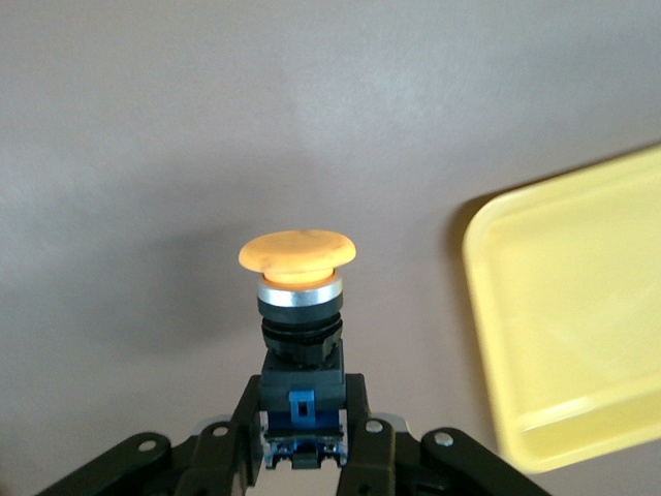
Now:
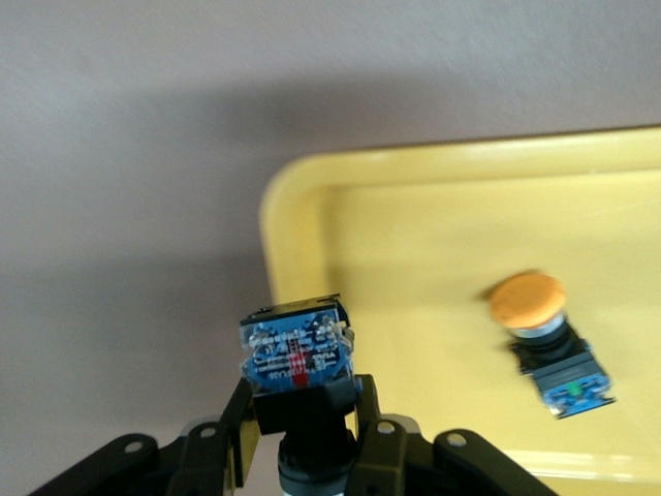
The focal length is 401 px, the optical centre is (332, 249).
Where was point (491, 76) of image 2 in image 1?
[575, 138]
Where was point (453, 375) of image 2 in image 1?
[577, 335]
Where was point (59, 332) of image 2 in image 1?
hidden
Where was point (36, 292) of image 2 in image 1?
[250, 361]
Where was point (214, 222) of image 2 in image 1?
[406, 266]
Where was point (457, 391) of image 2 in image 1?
[580, 346]
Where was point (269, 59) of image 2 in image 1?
[443, 149]
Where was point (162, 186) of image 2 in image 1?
[367, 248]
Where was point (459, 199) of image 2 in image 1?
[566, 213]
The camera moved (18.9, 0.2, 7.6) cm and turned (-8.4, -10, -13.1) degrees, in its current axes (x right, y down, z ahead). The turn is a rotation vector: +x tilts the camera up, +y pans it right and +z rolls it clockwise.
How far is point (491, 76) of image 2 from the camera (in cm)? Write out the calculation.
Match in image 1: (575, 138)
Lens distortion: small
Corrected for the turn = (575, 138) rotated by (8.4, 10, 13.1) degrees = (730, 130)
Parallax in x = 730 − 491 = 239 px
Pixels from centre = 730 − 332 = 398 px
Depth = (focal length × move right − pixels from centre × move ahead) ÷ parallax = (401 × 18.9 − 398 × 7.6) ÷ 239 = (7578.9 − 3024.8) ÷ 239 = 4554.1 ÷ 239 = 19.1 cm
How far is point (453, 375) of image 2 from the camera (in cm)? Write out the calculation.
Match in image 1: (577, 335)
Lens distortion: small
Corrected for the turn = (577, 335) rotated by (8.4, 10, 13.1) degrees = (651, 349)
Parallax in x = 651 − 453 = 198 px
Pixels from centre = 651 − 332 = 319 px
Depth = (focal length × move right − pixels from centre × move ahead) ÷ parallax = (401 × 18.9 − 319 × 7.6) ÷ 198 = (7578.9 − 2424.4) ÷ 198 = 5154.5 ÷ 198 = 26.0 cm
